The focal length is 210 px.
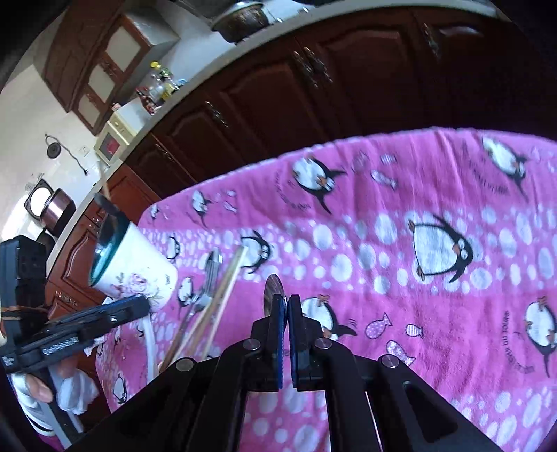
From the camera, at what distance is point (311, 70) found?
521mm

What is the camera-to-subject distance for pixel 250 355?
73 millimetres

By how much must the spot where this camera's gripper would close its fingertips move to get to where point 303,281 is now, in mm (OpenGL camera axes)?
(19, 5, -61)

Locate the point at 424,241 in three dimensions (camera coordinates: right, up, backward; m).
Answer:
(0.112, 0.004, -0.141)

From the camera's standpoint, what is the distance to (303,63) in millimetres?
502

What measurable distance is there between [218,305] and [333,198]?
164 millimetres

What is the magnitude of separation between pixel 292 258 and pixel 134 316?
0.162 meters

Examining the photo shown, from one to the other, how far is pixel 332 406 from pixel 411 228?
5.82 inches

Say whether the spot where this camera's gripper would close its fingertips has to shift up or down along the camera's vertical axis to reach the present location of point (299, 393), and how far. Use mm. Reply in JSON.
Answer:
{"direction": "down", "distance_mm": 72}

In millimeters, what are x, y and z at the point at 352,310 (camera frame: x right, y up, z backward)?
(55, -49, -153)

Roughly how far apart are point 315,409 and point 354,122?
814 mm

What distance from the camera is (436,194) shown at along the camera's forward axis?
0.137m

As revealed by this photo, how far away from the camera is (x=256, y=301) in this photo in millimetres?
205

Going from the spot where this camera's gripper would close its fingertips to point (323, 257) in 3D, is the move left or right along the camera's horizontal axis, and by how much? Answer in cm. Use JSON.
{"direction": "right", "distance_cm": 3.8}

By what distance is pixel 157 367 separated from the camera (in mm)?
217

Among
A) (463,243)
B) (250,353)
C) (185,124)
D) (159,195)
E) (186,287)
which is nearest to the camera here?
(250,353)

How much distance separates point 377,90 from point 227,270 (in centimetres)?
72.1

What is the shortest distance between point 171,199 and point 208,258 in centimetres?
19.0

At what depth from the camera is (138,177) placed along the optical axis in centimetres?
111.7

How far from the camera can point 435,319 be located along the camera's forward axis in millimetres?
115

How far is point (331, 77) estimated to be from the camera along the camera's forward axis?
52.7cm

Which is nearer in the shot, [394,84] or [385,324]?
[385,324]

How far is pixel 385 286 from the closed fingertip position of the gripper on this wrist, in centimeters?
8.2

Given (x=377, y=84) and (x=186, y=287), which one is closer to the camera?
(x=186, y=287)

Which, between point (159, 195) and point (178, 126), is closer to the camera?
point (178, 126)

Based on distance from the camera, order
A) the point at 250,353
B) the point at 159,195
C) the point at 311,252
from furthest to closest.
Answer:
the point at 159,195 > the point at 311,252 > the point at 250,353

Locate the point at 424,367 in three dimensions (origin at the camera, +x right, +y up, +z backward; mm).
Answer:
(93, -78, -100)
